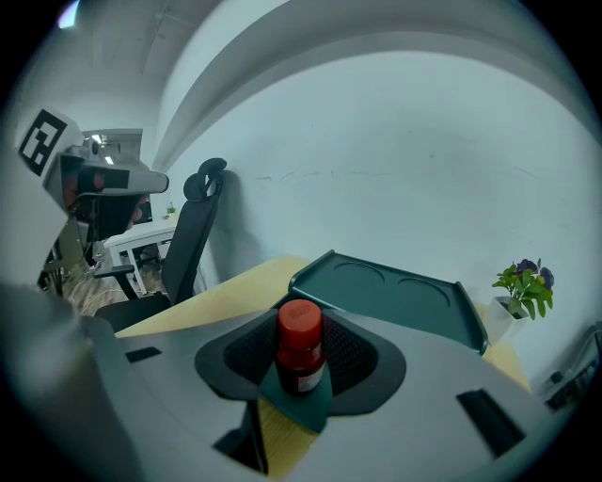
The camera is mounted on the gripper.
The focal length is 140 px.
Point to the small bottle, then give the depth in metres. Answer: (301, 350), 0.092 meters
